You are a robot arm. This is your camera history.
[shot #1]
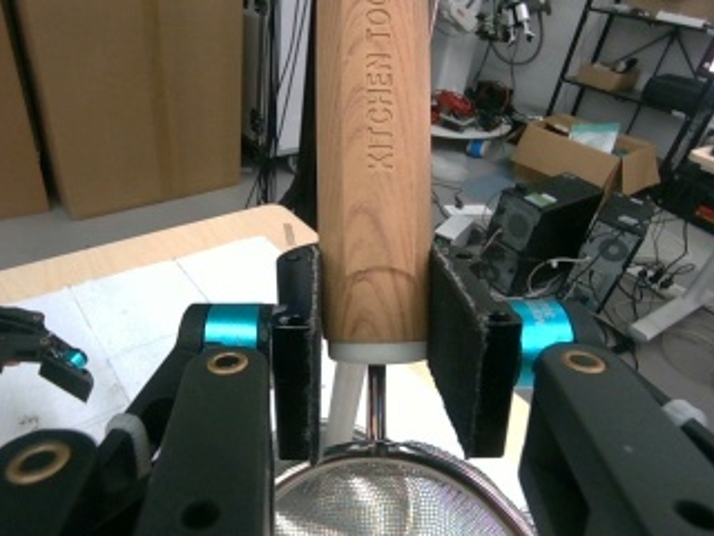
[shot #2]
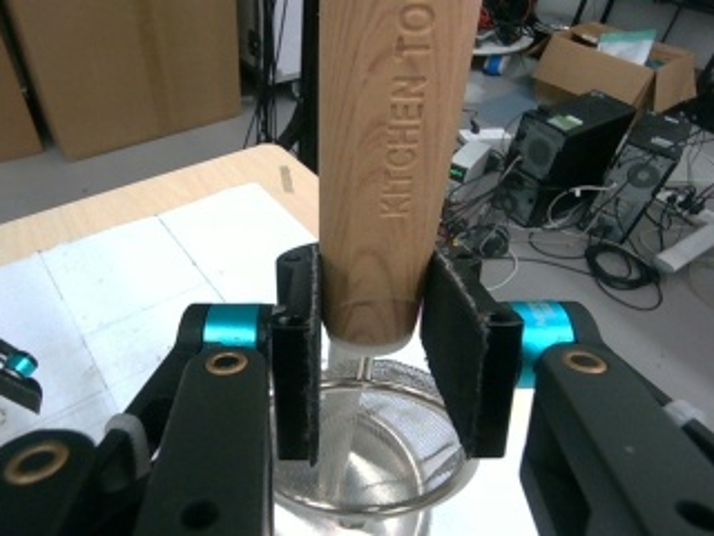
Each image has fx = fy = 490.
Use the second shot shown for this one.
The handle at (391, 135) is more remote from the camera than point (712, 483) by 0.03 meters.
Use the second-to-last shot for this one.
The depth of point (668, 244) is 2.41 meters.
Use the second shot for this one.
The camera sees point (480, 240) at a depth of 1.62 meters.
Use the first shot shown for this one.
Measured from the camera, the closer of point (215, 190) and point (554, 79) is point (215, 190).
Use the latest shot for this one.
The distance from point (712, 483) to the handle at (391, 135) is 0.06 meters.
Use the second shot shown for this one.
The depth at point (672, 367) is 1.36 meters.
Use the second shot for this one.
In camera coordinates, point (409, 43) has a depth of 0.07 meters.
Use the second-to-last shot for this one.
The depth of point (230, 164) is 2.13 meters.
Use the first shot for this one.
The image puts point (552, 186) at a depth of 1.79 meters.
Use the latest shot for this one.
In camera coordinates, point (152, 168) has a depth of 1.75 meters.
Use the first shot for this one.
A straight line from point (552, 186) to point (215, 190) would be 1.38 meters long.
